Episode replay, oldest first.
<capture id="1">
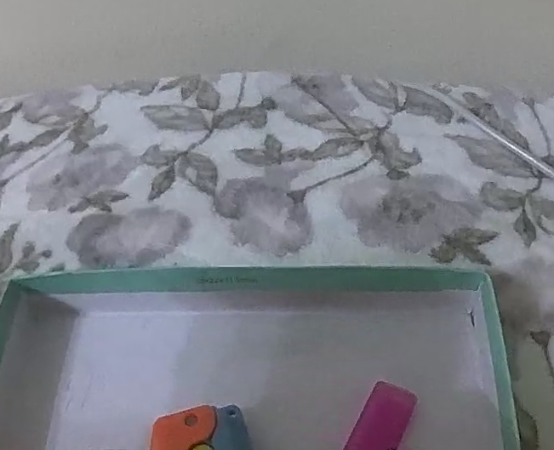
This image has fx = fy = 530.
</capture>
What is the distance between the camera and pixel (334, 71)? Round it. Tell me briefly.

About 0.37 meters from the camera.

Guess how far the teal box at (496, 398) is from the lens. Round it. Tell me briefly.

Looks like 0.19 meters.

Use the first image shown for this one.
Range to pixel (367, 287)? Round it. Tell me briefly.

Roughly 0.23 meters.

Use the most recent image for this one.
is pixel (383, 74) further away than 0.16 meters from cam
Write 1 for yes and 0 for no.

1

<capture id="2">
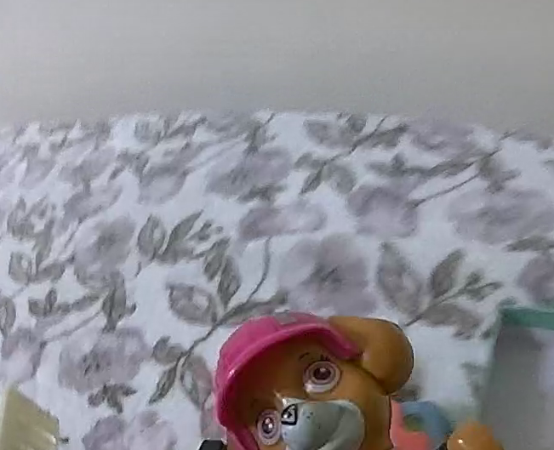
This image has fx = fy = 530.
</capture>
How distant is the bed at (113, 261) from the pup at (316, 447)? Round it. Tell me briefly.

Somewhere around 0.36 meters.

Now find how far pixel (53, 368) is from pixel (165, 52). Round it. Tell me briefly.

About 0.35 meters.

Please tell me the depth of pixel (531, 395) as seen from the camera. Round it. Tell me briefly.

Approximately 0.24 meters.

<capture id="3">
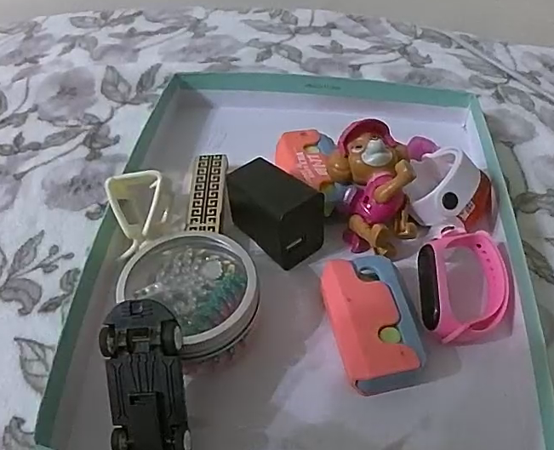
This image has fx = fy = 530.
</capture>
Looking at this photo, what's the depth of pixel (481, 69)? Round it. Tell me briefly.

Around 0.46 meters.

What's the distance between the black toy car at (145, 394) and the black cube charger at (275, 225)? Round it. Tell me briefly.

0.11 meters or so.

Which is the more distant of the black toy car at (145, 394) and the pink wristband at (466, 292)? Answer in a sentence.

That would be the pink wristband.

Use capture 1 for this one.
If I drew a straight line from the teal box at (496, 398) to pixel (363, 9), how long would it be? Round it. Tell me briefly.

About 0.27 meters.

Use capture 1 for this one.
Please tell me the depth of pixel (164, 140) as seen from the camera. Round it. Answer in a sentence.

I'd estimate 0.34 meters.

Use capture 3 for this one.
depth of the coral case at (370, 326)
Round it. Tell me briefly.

0.24 meters from the camera.

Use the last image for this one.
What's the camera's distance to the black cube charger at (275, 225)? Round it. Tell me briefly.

0.26 meters from the camera.

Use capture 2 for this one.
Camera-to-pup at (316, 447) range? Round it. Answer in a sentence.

It's about 0.09 meters away.

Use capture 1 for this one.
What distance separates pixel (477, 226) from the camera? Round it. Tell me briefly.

0.27 meters or so.

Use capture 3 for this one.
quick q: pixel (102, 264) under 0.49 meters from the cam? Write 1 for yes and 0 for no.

1

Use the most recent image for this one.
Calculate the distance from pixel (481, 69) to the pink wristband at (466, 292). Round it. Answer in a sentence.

The distance is about 0.28 meters.

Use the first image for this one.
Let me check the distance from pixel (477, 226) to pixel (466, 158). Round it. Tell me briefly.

Roughly 0.06 meters in a straight line.

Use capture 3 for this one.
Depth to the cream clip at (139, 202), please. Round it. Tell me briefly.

Estimated at 0.27 meters.

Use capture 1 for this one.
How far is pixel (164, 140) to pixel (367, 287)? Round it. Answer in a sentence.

I get 0.18 meters.

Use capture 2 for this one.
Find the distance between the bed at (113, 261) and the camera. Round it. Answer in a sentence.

Its depth is about 0.42 meters.

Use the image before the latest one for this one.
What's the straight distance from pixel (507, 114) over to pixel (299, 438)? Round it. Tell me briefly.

0.39 meters or so.

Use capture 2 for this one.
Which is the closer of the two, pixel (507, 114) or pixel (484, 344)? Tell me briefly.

Looks like pixel (484, 344).

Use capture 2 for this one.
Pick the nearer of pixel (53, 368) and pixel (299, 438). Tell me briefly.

pixel (299, 438)

